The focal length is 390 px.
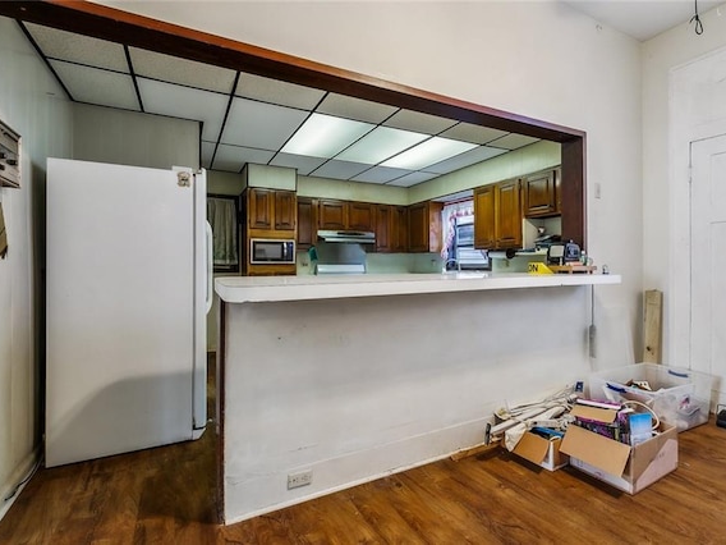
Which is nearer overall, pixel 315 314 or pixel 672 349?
pixel 315 314

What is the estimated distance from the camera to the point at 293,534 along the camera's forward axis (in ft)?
5.58

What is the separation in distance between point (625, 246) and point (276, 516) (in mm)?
3170

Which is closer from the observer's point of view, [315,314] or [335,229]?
[315,314]

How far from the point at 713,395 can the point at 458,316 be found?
223 cm

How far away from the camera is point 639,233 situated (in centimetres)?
322

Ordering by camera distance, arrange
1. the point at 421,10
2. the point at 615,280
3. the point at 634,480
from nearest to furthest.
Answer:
1. the point at 634,480
2. the point at 421,10
3. the point at 615,280

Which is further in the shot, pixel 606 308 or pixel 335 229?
pixel 335 229

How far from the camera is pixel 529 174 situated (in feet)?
13.1

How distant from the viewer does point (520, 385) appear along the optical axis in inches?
103

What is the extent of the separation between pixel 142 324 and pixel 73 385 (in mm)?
483

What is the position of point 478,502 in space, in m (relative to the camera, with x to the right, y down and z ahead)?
(0.57, 1.12, 1.89)

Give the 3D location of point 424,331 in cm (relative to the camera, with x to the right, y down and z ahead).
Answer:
(37, 35, 228)

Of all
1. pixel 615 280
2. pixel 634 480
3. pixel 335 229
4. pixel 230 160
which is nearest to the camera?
pixel 634 480

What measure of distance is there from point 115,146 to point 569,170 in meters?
3.69

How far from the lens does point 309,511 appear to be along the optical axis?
73.2 inches

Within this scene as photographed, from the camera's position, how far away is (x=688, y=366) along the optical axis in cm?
301

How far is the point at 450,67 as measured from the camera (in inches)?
91.8

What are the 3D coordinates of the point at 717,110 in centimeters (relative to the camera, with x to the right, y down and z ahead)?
(265, -121, 281)

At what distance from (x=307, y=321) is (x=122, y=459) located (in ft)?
5.05

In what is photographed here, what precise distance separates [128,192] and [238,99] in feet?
3.87

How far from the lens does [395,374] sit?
7.19 feet

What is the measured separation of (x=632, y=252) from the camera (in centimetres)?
317
